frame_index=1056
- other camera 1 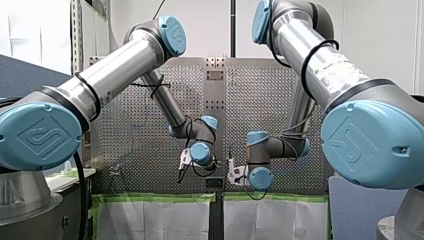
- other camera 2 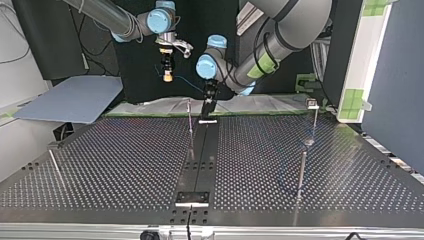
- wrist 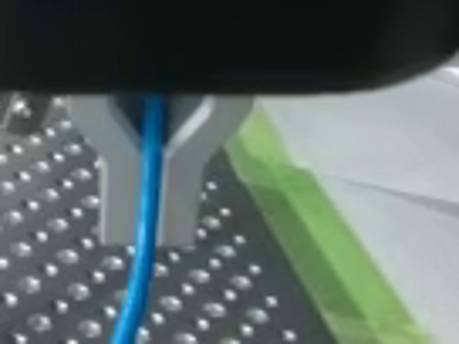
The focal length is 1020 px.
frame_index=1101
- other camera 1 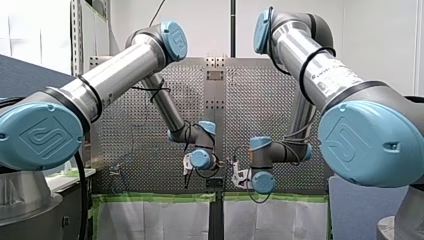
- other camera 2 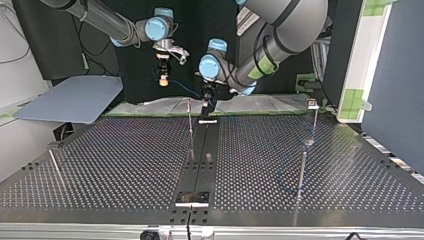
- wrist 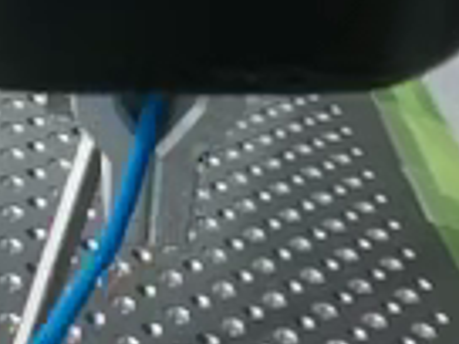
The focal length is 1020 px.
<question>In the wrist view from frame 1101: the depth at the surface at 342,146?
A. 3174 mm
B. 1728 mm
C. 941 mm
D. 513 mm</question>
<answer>D. 513 mm</answer>
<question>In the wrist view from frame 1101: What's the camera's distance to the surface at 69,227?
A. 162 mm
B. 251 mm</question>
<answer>B. 251 mm</answer>
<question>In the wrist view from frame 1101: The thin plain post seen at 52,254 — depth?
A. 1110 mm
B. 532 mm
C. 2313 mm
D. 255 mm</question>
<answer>D. 255 mm</answer>
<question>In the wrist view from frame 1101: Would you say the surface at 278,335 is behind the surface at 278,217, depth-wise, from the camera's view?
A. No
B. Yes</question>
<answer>A. No</answer>
